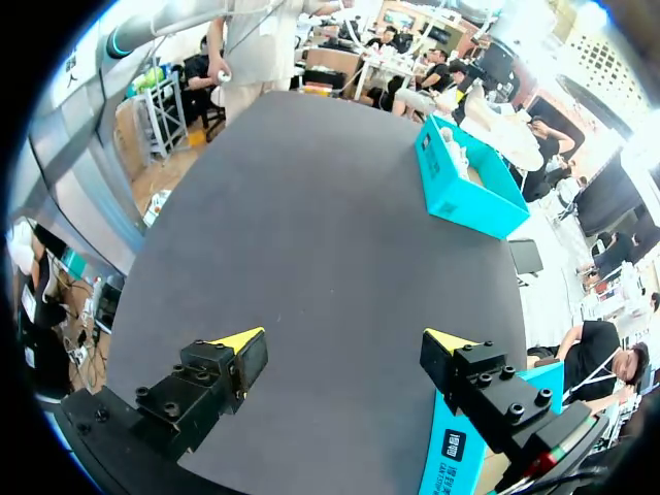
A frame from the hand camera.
1. The spot at (390, 370) is how far from the camera in cm? Tell me briefly.
32.6 cm, roughly.
2. The spot at (330, 236) is how far from the camera in cm? Tell me briefly.
42.7 cm, roughly.
3. The spot at (491, 94) is how far from the camera in cm? Tell me briefly.
269.8 cm, roughly.
4. The spot at (176, 267) is how far from the camera in cm? Tell me briefly.
32.0 cm, roughly.
